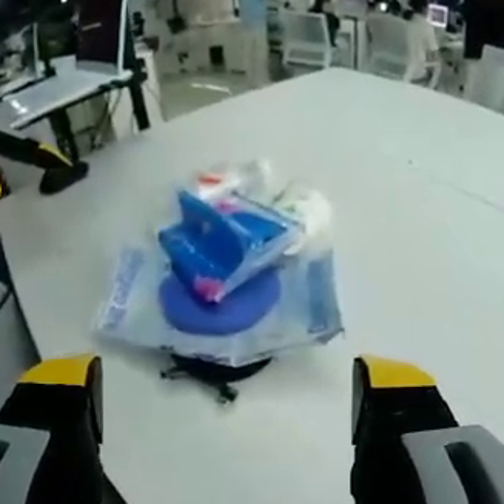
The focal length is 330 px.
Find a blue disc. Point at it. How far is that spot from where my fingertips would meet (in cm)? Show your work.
Where the fingertips would meet: at (245, 346), depth: about 12.8 cm
Blue disc: at (252, 301), depth: about 26.8 cm
Forward = object depth - fingertip depth = 26.8 - 12.8 = 14.0 cm
Right of the fingertips: about 1.7 cm
Down from the fingertips: about 1.9 cm
Total distance = sqrt(forward^2 + right^2 + down^2) = sqrt(14.0^2 + 1.7^2 + 1.9^2) = 14.2 cm
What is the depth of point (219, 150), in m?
0.59
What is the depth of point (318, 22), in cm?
246.7
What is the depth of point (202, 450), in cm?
19.7
